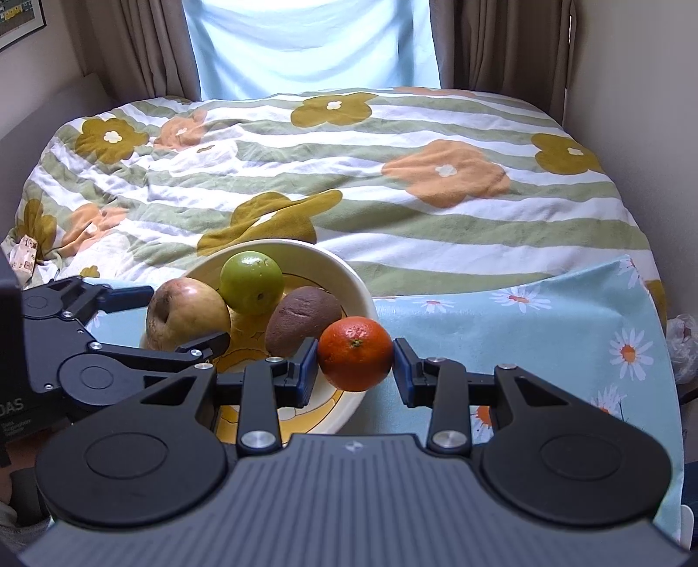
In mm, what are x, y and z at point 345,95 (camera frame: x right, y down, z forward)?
(-22, -582, 992)

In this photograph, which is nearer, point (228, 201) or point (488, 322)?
point (488, 322)

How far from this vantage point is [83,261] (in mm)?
615

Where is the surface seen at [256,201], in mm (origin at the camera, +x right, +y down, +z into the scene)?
(-217, -151, 705)

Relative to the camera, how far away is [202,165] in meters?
0.848

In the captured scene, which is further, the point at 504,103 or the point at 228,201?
the point at 504,103

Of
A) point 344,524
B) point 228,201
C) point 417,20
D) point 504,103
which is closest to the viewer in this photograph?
point 344,524

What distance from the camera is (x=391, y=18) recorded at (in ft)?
3.496

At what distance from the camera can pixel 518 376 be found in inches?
3.20

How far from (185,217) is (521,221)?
744 mm

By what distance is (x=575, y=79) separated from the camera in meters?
0.858

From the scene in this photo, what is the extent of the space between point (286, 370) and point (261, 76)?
1568 millimetres

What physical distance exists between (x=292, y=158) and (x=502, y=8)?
100.5 cm

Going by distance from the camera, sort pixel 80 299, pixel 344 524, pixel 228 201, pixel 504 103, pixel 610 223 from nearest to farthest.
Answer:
pixel 344 524
pixel 80 299
pixel 610 223
pixel 228 201
pixel 504 103

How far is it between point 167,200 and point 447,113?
2.800 ft

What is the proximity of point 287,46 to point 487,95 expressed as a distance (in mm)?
879

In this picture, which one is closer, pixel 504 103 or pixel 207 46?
pixel 504 103

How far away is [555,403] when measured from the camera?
68 mm

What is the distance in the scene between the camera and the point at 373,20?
1.081m

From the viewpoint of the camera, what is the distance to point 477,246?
547 millimetres

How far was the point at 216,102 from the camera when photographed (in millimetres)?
1083

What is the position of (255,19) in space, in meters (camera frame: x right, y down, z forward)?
(-0.429, -1.104, 1.084)

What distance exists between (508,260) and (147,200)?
0.928 m
